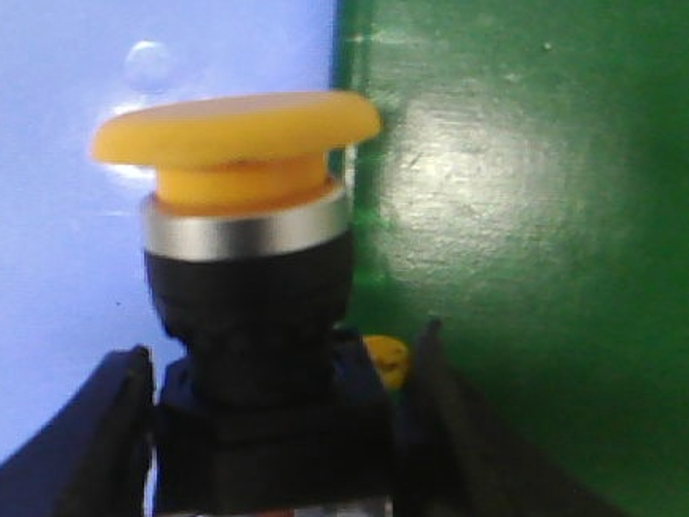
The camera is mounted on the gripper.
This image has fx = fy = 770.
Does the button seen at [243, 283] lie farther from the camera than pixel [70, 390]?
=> no
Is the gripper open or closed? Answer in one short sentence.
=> The gripper looks at least partly open, with its two dark fingers apart on either side of the black part.
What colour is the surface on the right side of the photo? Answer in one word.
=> Green
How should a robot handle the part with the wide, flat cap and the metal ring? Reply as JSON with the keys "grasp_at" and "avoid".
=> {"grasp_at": "the sides of the black body below the metal ring", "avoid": "pressing down on the cap"}
